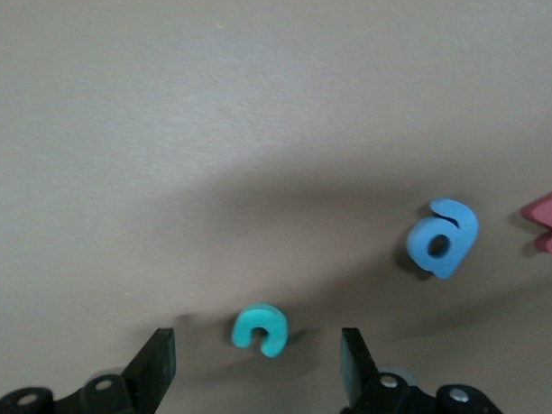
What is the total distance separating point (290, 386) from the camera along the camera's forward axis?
170 millimetres

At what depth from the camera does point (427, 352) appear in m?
0.17

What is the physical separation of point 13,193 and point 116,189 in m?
0.05

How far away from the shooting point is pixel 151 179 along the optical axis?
157 millimetres

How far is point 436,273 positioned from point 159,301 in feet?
0.42

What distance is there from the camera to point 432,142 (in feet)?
0.51

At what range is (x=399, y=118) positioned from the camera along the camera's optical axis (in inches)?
6.01

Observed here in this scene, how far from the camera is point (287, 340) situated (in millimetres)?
167

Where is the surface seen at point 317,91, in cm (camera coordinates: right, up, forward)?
(1.8, 5.0, 15.2)

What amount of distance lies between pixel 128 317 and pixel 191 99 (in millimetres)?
106

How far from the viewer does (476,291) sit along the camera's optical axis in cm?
16.3

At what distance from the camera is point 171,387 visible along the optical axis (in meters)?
0.17

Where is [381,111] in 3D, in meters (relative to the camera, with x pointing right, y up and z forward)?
(0.046, 0.042, 0.152)

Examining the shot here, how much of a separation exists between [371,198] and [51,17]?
0.16 metres
